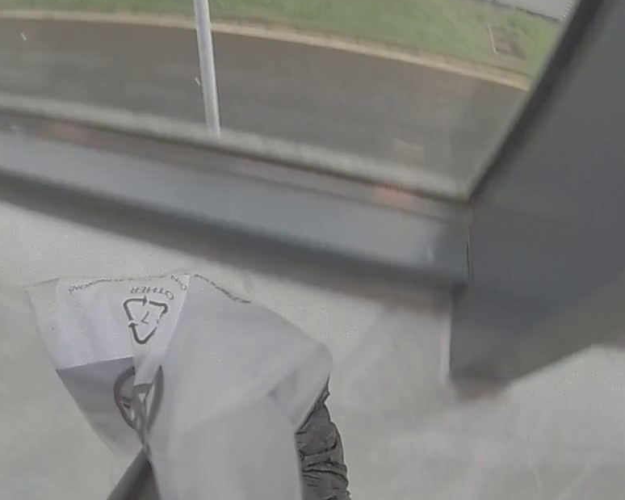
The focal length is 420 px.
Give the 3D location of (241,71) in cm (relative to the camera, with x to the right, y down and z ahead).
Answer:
(-5.7, -15.1, 33.5)

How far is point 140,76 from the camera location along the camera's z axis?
0.350 metres

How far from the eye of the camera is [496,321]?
338 millimetres

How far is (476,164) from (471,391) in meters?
0.210

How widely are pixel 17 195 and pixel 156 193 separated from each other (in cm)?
19.9

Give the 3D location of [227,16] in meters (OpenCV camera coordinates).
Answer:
(-0.059, -0.179, 0.290)

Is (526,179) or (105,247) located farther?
(105,247)

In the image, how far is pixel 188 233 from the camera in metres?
0.419

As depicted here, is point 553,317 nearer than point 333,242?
Yes

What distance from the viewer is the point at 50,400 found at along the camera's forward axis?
0.336 metres

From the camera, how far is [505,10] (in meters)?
0.259

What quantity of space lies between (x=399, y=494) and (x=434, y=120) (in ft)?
1.045

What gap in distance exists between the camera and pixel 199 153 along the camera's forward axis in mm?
426

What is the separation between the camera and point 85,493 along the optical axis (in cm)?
30.7

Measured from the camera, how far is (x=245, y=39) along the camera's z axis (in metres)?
0.305

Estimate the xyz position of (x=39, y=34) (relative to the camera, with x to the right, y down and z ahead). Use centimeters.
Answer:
(-25.4, -20.6, 31.1)

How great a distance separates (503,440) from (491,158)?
0.257 meters

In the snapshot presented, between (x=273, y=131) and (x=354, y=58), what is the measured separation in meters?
0.113

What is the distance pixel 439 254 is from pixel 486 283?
0.185 feet

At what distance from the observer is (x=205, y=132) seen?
0.407 metres

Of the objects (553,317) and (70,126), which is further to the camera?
(70,126)
